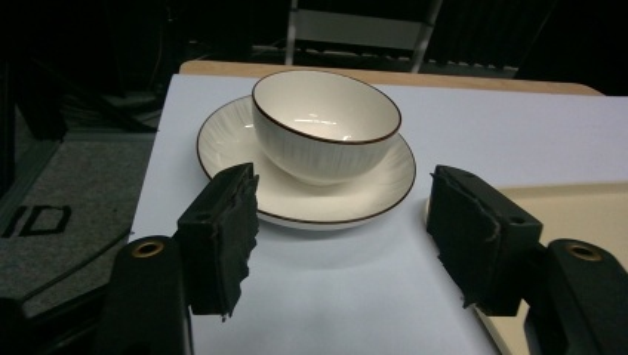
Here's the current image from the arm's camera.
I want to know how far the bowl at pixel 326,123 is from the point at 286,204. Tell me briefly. Best guess: 100 mm.
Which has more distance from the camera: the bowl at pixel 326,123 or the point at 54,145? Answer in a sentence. I'd go with the point at 54,145.
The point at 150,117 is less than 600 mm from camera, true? no
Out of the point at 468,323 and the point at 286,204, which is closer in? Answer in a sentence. The point at 468,323 is nearer the lens.
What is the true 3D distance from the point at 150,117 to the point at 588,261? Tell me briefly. Just about 1524 mm.
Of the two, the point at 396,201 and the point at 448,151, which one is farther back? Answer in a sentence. That's the point at 448,151.
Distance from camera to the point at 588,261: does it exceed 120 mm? no
